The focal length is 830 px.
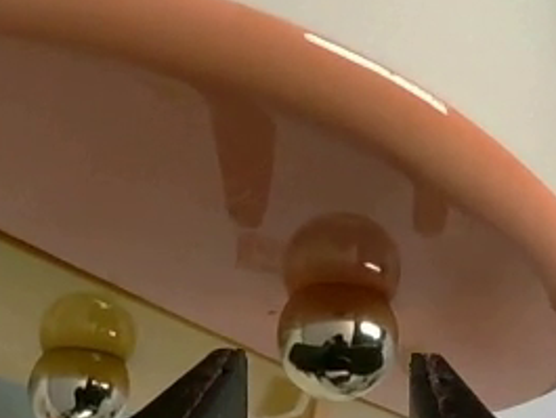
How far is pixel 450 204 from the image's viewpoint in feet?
0.40

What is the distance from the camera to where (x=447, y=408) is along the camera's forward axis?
0.355 ft

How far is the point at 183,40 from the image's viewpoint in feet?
0.32

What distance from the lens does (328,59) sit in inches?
4.08

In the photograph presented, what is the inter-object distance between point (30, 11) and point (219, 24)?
0.068 feet

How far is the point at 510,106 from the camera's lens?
127 mm

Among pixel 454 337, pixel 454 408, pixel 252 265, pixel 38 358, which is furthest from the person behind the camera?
pixel 38 358

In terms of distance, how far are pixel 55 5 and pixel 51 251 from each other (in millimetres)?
62

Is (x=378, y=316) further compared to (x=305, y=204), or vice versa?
(x=378, y=316)

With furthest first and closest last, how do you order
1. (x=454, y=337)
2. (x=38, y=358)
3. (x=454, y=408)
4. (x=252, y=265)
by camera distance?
1. (x=38, y=358)
2. (x=454, y=337)
3. (x=252, y=265)
4. (x=454, y=408)

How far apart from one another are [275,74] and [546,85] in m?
0.06

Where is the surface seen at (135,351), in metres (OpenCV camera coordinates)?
(-0.033, 0.033, 0.192)

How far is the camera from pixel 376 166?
0.11m

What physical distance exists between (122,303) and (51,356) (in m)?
0.04

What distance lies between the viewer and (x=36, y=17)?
9.5 cm

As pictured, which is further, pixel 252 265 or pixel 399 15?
pixel 252 265

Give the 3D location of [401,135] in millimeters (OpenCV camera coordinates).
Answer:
(17, -10, 110)

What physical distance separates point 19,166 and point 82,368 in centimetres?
8.1

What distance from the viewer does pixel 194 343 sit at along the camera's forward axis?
0.18 meters

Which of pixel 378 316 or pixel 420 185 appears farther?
pixel 378 316

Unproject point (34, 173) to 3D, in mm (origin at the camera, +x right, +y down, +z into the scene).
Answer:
(-35, -5, 125)

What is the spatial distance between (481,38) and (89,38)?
0.06 meters

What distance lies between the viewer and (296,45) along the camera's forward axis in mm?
102
